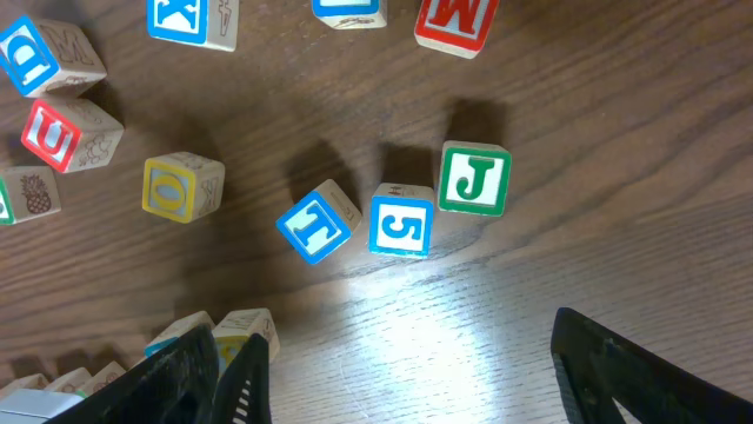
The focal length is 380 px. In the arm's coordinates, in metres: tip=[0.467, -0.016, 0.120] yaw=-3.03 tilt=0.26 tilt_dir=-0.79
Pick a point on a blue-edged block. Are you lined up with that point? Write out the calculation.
Blue-edged block: at (30, 64)
Going straight down, the gripper lands at: (405, 238)
Offset right in the image ≈ -0.195 m
Offset up in the image ≈ 0.083 m
Image right, in the arm's axes = (cos(yaw), sin(yaw)) = (cos(-3.03), sin(-3.03)) = (-0.994, -0.111)
Image up, in the arm's axes = (-sin(yaw), cos(yaw)) = (0.111, -0.994)
Move = offset right × image right + offset up × image up = -0.195 × (-0.994, -0.111) + 0.083 × (0.111, -0.994) = (0.203, -0.061) m
Goal = tip + move = (0.467, -0.016) + (0.203, -0.061) = (0.670, -0.077) m
Distance to move = √(0.203² + (-0.061)²) = 0.212 m
Lined up (within 0.02 m)? 0.212 ≥ 0.02, so no
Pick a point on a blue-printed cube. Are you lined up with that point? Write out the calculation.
Blue-printed cube: at (318, 225)
Going straight down, the gripper lands at: (405, 238)
Offset right in the image ≈ -0.044 m
Offset up in the image ≈ 0.005 m
Image right, in the arm's axes = (cos(yaw), sin(yaw)) = (cos(-3.03), sin(-3.03)) = (-0.994, -0.111)
Image up, in the arm's axes = (-sin(yaw), cos(yaw)) = (0.111, -0.994)
Move = offset right × image right + offset up × image up = -0.044 × (-0.994, -0.111) + 0.005 × (0.111, -0.994) = (0.044, 0.000) m
Goal = tip + move = (0.467, -0.016) + (0.044, 0.000) = (0.511, -0.016) m
Distance to move = √(0.044² + 0.000²) = 0.044 m
Lined up (within 0.02 m)? 0.044 ≥ 0.02, so no
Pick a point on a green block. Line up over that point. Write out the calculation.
Green block: at (477, 164)
Going straight down, the gripper lands at: (405, 238)
Offset right in the image ≈ 0.032 m
Offset up in the image ≈ 0.038 m
Image right, in the arm's axes = (cos(yaw), sin(yaw)) = (cos(-3.03), sin(-3.03)) = (-0.994, -0.111)
Image up, in the arm's axes = (-sin(yaw), cos(yaw)) = (0.111, -0.994)
Move = offset right × image right + offset up × image up = 0.032 × (-0.994, -0.111) + 0.038 × (0.111, -0.994) = (-0.028, -0.041) m
Goal = tip + move = (0.467, -0.016) + (-0.028, -0.041) = (0.439, -0.057) m
Distance to move = √((-0.028)² + (-0.041)²) = 0.050 m
Lined up before moving (within 0.02 m)? 0.050 ≥ 0.02, so no
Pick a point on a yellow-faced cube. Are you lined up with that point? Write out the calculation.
Yellow-faced cube: at (184, 177)
Going straight down, the gripper lands at: (405, 238)
Offset right in the image ≈ -0.116 m
Offset up in the image ≈ 0.027 m
Image right, in the arm's axes = (cos(yaw), sin(yaw)) = (cos(-3.03), sin(-3.03)) = (-0.994, -0.111)
Image up, in the arm's axes = (-sin(yaw), cos(yaw)) = (0.111, -0.994)
Move = offset right × image right + offset up × image up = -0.116 × (-0.994, -0.111) + 0.027 × (0.111, -0.994) = (0.118, -0.014) m
Goal = tip + move = (0.467, -0.016) + (0.118, -0.014) = (0.585, -0.030) m
Distance to move = √(0.118² + (-0.014)²) = 0.119 m
Lined up (within 0.02 m)? 0.119 ≥ 0.02, so no
